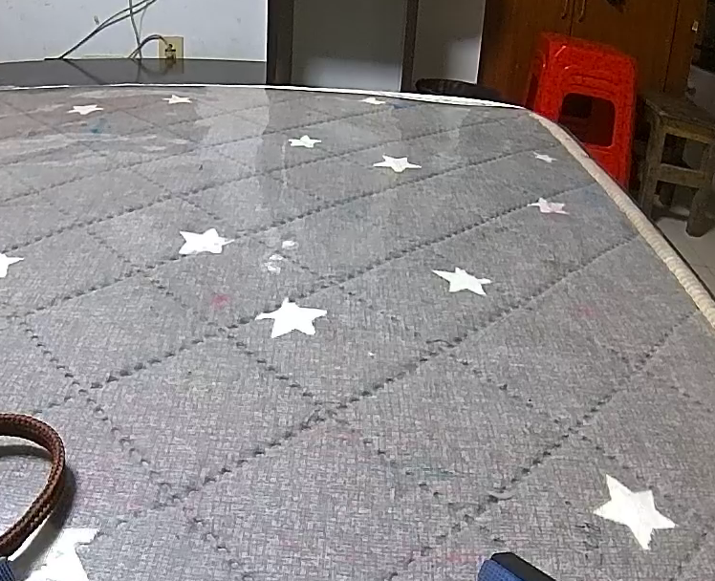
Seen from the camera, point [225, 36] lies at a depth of 222 cm.
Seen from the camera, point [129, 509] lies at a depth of 16 cm.
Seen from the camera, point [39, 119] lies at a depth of 44 cm.
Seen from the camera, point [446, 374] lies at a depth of 23 cm.
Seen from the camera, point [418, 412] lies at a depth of 21 cm.
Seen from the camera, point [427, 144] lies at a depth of 43 cm.
